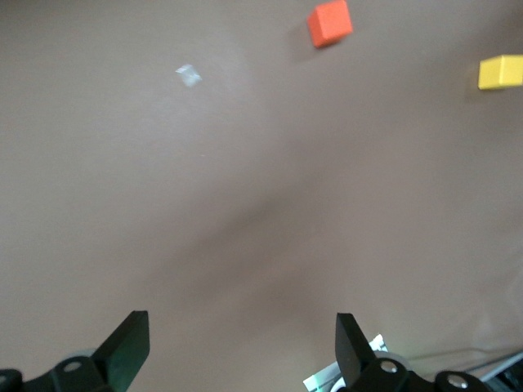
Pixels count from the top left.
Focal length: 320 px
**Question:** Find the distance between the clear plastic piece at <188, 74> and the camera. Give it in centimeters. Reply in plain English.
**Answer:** About 51.6 cm from the camera.

